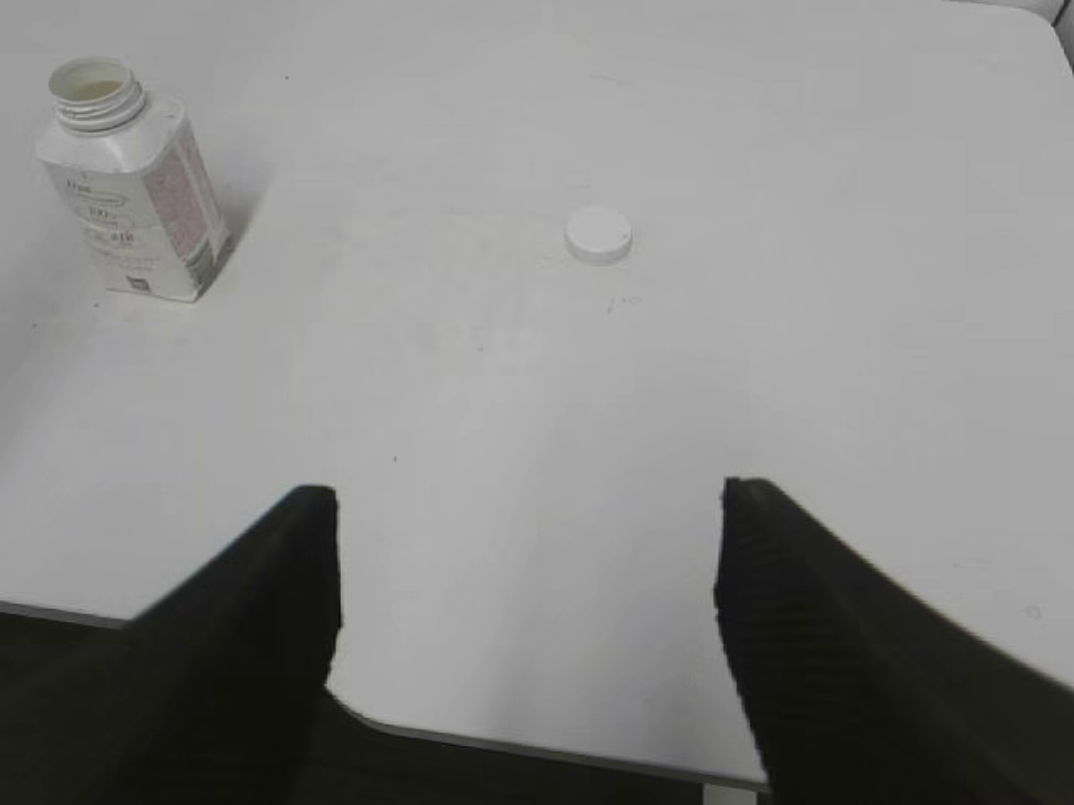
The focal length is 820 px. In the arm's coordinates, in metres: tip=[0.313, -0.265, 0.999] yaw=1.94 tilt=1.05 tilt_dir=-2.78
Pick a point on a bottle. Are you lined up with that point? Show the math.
Bottle: pixel (121, 158)
Where the gripper would land if it went straight down: (511, 804)
Offset right in the picture: about -0.179 m
Offset up in the picture: about 0.255 m
Picture right, in the arm's axes = (cos(yaw), sin(yaw)) = (cos(1.94), sin(1.94)) = (-0.361, 0.933)
Picture up, in the arm's axes = (-sin(yaw), cos(yaw)) = (-0.933, -0.361)
Move = offset right * picture right + offset up * picture up = -0.179 * (-0.361, 0.933) + 0.255 * (-0.933, -0.361) = (-0.173, -0.259) m
Goal = tip + move = (0.313, -0.265) + (-0.173, -0.259) = (0.140, -0.524) m
Length of the move = sqrt((-0.173)^2 + (-0.259)^2) = 0.311 m
Lined up (within 0.02 m)? 0.311 >= 0.02, so no
